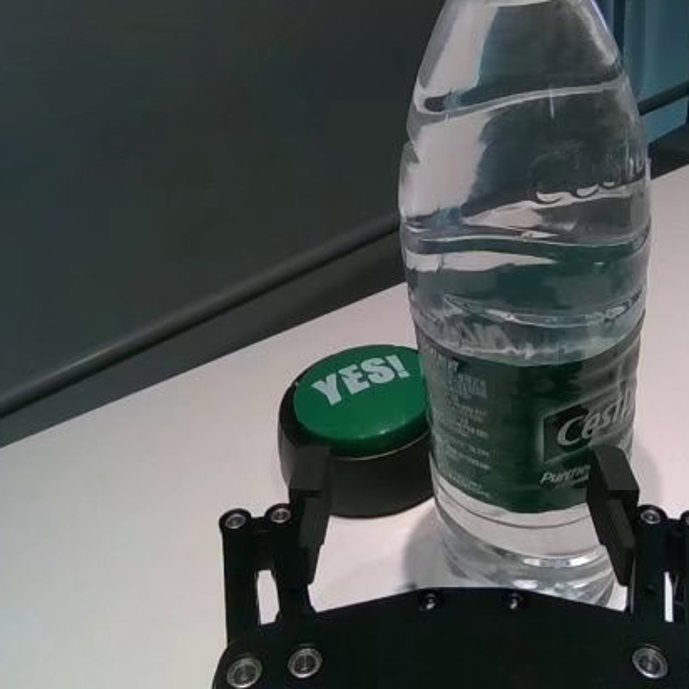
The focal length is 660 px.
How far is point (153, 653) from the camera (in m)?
0.23
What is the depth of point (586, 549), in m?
0.19
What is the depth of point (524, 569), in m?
0.19
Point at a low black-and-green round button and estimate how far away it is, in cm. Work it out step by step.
Pixel: (358, 418)
Opposite edges: (346, 350), (360, 518)
Apparent span = √((360 − 346)² + (518 − 350)²) = 169 px
Real span ≈ 7.5 cm
Distance = focal length × real span ÷ apparent span = 660 × 7.5 ÷ 169 = 29.3 cm
